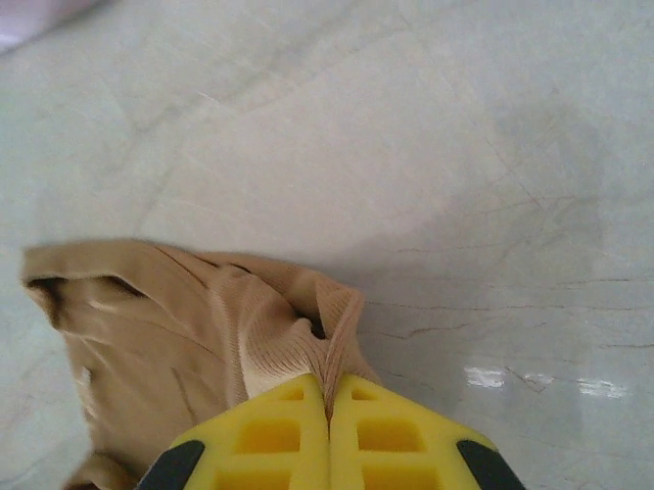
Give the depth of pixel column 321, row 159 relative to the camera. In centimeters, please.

approximately 18.6 cm

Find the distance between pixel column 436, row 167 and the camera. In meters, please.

approximately 0.164 m

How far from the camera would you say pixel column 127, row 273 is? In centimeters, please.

approximately 25.2 cm

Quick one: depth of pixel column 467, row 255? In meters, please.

approximately 0.167 m

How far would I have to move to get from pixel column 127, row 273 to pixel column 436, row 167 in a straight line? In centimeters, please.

approximately 19.7 cm

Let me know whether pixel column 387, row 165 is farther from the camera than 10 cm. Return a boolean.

true

